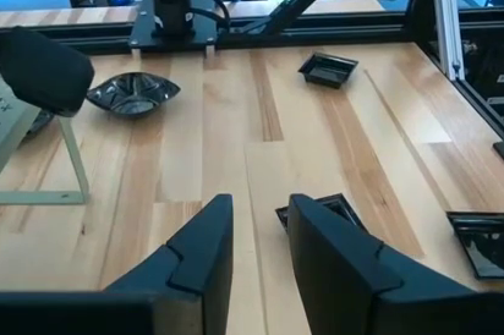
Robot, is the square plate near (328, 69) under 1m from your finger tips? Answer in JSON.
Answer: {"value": true}
